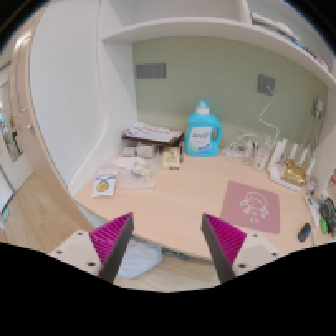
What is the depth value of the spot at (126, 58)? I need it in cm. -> Maybe 57.9 centimetres.
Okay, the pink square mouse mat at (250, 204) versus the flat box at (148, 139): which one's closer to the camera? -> Pretty sure it's the pink square mouse mat.
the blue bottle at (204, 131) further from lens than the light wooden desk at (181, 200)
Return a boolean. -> true
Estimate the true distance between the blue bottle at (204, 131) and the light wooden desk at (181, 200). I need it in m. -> Approximately 0.333 metres.
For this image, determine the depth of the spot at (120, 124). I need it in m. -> 0.721 metres, roughly.
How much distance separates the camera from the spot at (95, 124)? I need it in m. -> I'd say 0.574 metres.
